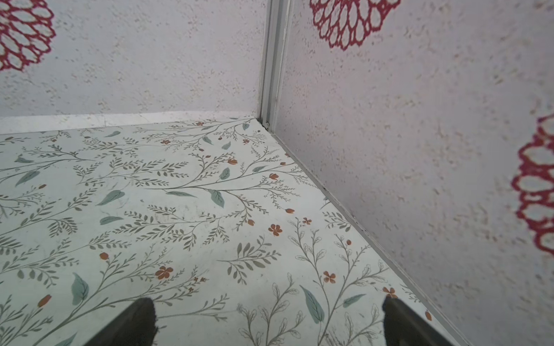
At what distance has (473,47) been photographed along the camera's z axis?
9.37 inches

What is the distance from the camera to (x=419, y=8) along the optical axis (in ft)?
0.906

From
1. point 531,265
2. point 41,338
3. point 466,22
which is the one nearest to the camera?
point 41,338

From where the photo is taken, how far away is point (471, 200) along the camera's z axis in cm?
25.4

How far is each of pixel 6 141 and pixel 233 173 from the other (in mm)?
348

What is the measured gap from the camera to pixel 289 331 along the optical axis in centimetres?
20.4

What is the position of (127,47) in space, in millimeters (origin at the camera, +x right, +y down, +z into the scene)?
(-272, -213, 426)

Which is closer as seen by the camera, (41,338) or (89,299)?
(41,338)

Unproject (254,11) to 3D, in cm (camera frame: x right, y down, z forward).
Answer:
(-4.7, -31.0, 49.2)

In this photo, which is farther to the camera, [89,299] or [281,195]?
[281,195]

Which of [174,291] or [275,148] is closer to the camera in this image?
[174,291]

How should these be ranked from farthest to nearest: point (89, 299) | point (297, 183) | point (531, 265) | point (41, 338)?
point (297, 183) > point (531, 265) > point (89, 299) > point (41, 338)

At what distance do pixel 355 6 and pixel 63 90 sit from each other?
50.7cm

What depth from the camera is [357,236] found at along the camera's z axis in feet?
0.997

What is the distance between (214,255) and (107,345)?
0.191 metres

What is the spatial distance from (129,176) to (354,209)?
0.348 metres

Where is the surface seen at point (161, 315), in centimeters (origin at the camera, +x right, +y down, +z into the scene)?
(-9.8, 11.4, 19.7)

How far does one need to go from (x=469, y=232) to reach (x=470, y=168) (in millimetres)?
63

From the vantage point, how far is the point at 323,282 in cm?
24.6

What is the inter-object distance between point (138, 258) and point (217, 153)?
20.9 cm

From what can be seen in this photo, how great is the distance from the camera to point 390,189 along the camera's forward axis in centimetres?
33.7

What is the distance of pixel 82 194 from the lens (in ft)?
0.954

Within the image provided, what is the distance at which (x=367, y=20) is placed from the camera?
33.7 centimetres
